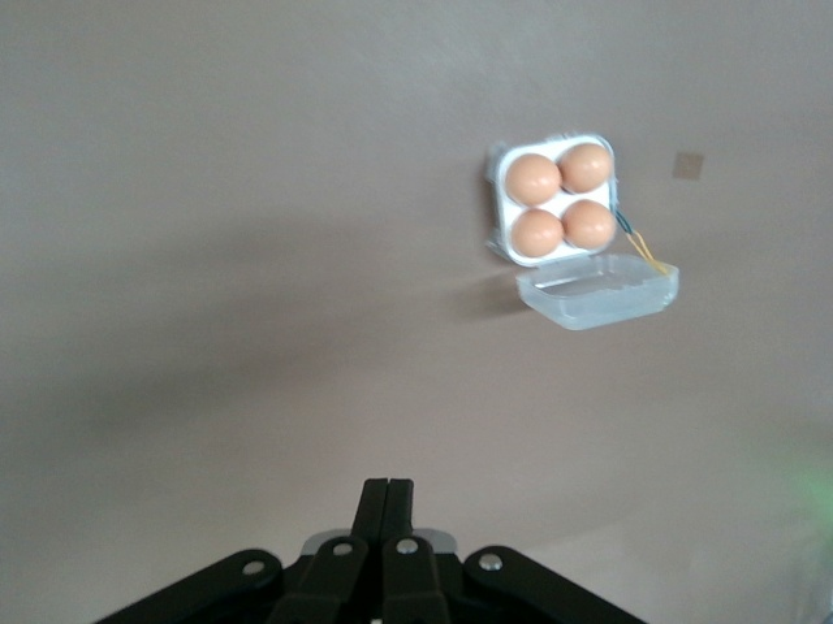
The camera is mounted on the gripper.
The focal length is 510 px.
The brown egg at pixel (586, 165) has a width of 4 cm.
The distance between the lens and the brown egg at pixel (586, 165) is 40 cm.
